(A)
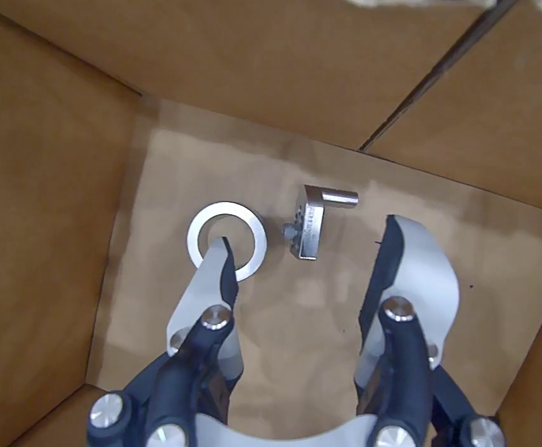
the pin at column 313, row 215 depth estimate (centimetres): 16.8
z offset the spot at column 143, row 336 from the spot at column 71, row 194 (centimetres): 4.2
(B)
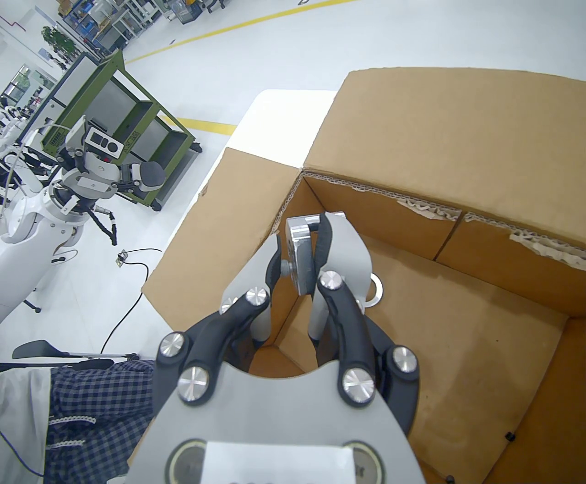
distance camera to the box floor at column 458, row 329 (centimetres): 24.6
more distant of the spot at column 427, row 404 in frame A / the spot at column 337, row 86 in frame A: spot at column 337, row 86 in frame A
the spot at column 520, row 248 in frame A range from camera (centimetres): 17.4
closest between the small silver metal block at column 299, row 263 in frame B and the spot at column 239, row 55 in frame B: small silver metal block at column 299, row 263 in frame B
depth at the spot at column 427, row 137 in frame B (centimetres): 17.0
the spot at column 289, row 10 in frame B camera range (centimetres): 205.1
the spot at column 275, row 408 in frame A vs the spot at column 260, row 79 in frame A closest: spot at column 260, row 79 in frame A
